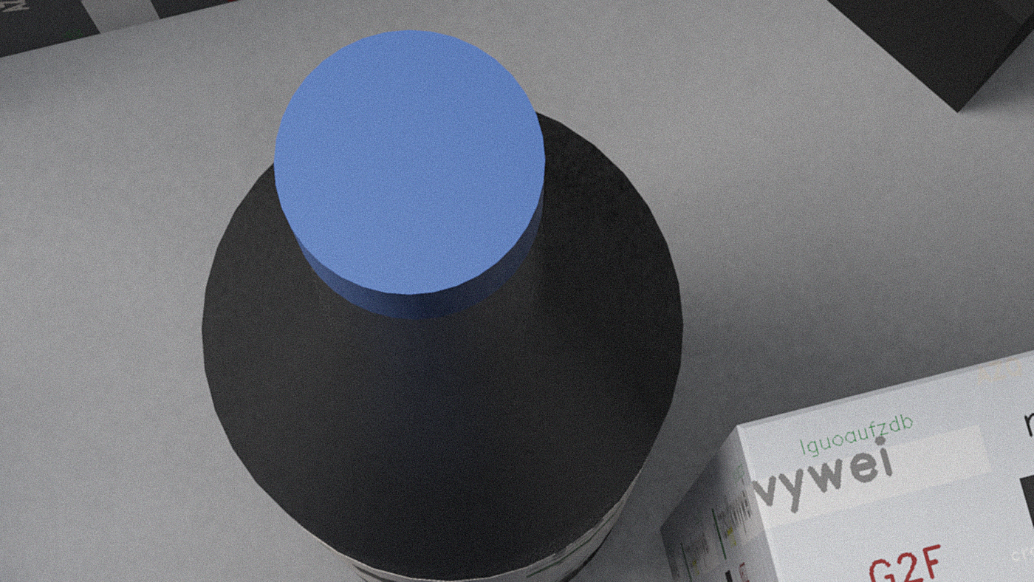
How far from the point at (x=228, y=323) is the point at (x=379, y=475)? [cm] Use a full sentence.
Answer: The point at (x=228, y=323) lies at a distance from the point at (x=379, y=475) of about 3.6 centimeters.
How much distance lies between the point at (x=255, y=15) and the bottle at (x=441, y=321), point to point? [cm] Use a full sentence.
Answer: The segment joining the point at (x=255, y=15) and the bottle at (x=441, y=321) has a length of 30.7 centimeters.
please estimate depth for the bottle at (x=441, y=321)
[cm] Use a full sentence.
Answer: The distance from the camera to the bottle at (x=441, y=321) is 28.8 centimeters.
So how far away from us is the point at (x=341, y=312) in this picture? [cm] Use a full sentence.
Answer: The image puts the point at (x=341, y=312) at a depth of 30.0 centimeters.
